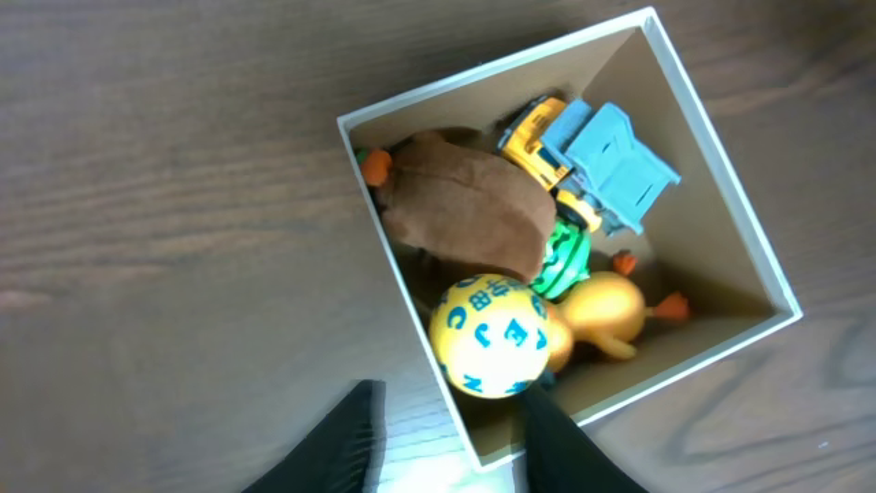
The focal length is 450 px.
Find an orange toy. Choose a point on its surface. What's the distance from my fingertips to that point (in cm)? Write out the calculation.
Where the fingertips would meet: pixel (436, 404), depth ≈ 9.5 cm
Orange toy: pixel (604, 312), depth ≈ 27.6 cm
Forward = object depth - fingertip depth = 27.6 - 9.5 = 18.1 cm
Right of the fingertips ≈ 10.3 cm
Down from the fingertips ≈ 0.7 cm
Total distance = √(forward² + right² + down²) = √(18.1² + 10.3² + 0.7²) = 20.8 cm
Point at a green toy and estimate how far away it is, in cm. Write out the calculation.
Location: (564, 271)
Opposite edges: (552, 299), (579, 229)
Span in the image = √((579 - 552)² + (299 - 229)²) = 75 px
Physical span ≈ 4.7 cm
Depth = focal length · physical span / span in the image = 450 · 4.7 / 75 = 28.2 cm
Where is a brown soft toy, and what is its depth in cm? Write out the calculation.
Location: (470, 210)
Opposite edges: (436, 256), (476, 151)
Span in the image = √((476 - 436)² + (256 - 151)²) = 112 px
Physical span ≈ 6.2 cm
Depth = focal length · physical span / span in the image = 450 · 6.2 / 112 = 24.9 cm
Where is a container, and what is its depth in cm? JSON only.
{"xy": [704, 251], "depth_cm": 26.8}
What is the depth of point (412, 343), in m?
0.31
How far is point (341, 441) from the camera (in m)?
0.07
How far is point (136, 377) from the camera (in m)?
0.29
